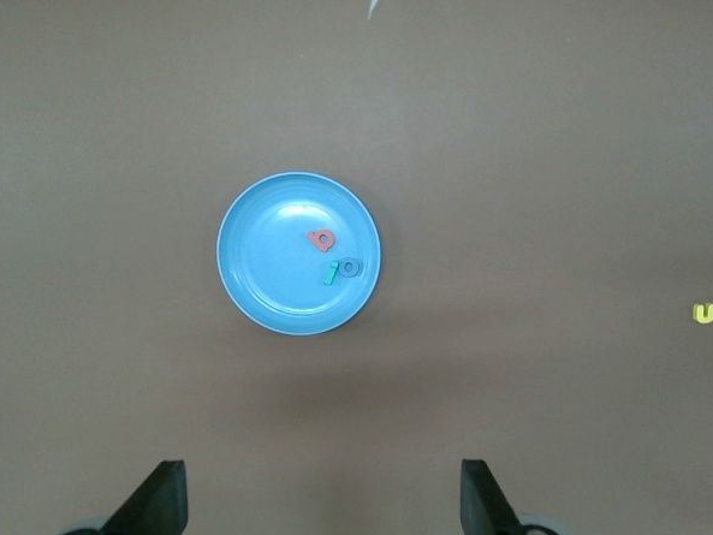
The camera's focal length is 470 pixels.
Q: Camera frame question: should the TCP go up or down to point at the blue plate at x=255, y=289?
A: up
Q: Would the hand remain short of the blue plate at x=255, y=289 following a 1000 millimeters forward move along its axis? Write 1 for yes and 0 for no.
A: 0
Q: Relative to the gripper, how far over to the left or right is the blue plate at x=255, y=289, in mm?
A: left: 115 millimeters
